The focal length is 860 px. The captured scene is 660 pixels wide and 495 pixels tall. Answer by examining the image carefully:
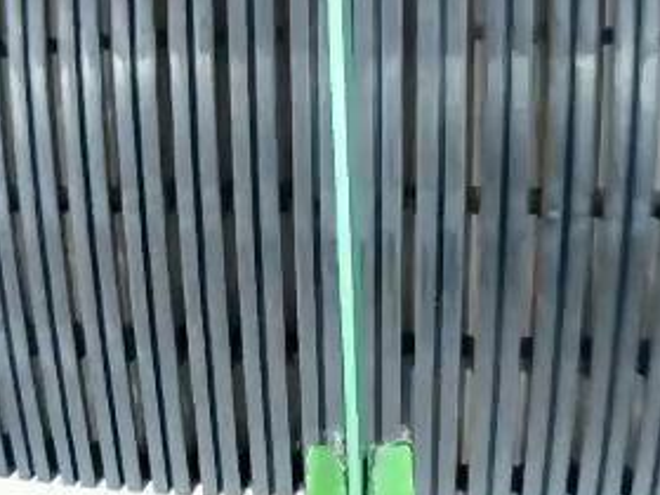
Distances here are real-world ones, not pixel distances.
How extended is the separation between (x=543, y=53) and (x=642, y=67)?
2.5 cm

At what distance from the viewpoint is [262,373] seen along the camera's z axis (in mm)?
238

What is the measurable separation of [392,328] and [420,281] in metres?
0.015

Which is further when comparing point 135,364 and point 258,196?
point 135,364

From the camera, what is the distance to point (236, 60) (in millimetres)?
213

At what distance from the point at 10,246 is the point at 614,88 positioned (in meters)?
0.170

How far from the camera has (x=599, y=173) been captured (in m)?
0.208

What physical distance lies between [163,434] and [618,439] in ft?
0.433

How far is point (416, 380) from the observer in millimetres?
231

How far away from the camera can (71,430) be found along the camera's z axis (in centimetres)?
25.1

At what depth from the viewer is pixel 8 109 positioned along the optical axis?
0.227m

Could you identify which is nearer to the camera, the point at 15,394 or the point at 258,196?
the point at 258,196

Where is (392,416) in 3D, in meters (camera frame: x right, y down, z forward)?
(0.017, 0.047, 0.236)

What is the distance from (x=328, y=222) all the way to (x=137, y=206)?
5.2cm

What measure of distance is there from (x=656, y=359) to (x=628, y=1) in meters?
0.094

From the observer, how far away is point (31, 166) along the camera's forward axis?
22.9 centimetres

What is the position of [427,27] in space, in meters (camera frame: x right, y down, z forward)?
(0.024, -0.054, 0.203)

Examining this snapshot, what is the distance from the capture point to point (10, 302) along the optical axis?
240 millimetres

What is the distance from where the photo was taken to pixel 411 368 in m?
0.233

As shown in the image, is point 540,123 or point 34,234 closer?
point 540,123

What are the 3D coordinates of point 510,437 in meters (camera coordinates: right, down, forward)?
(0.050, 0.053, 0.231)
